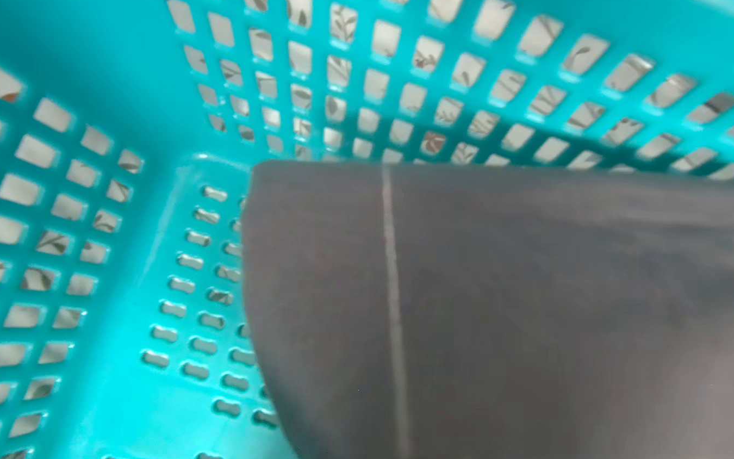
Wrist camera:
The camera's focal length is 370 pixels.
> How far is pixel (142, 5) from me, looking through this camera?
Around 3.9in.
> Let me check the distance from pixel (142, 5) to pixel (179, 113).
Around 1.6in.
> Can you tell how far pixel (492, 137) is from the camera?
Around 4.3in.
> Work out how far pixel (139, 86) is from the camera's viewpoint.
Around 4.8in.
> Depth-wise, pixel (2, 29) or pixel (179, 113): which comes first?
Pixel (2, 29).
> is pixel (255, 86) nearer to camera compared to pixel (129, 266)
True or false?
True.
